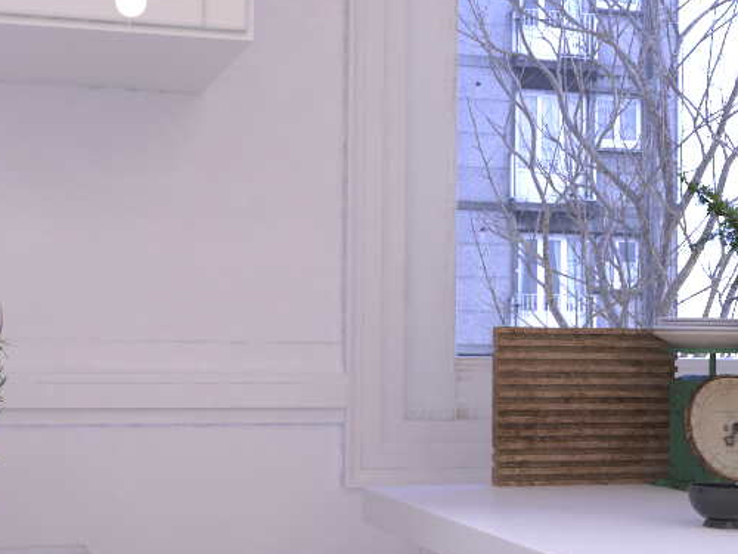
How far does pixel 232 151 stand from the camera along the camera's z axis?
2152 millimetres

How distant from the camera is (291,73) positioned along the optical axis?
2191 mm

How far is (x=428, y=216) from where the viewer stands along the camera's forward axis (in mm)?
2290

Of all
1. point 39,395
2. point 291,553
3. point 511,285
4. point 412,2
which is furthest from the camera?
point 511,285

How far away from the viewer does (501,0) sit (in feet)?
19.6

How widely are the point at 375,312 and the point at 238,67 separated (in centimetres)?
47

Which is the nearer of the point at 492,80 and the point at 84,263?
the point at 84,263

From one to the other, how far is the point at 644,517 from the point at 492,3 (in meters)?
4.62

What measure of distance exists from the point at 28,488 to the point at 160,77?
0.67 m

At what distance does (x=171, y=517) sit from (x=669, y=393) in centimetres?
81

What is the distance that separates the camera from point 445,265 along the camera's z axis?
2.30m

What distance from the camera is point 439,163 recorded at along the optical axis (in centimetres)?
230

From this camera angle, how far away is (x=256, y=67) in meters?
2.17

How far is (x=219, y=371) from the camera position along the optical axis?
83.3 inches

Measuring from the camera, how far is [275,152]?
7.13 feet

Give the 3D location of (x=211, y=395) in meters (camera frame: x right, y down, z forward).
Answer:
(-0.25, 0.19, 2.10)

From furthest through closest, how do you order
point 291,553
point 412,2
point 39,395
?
point 412,2 > point 291,553 > point 39,395

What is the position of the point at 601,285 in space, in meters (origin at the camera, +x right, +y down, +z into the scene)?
(0.76, 0.03, 4.34)

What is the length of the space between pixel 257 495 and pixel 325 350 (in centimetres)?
26

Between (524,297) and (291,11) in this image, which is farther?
(524,297)

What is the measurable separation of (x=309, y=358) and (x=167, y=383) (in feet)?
0.80

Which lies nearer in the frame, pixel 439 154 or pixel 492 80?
pixel 439 154

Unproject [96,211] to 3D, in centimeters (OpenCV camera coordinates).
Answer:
(-44, -10, 208)
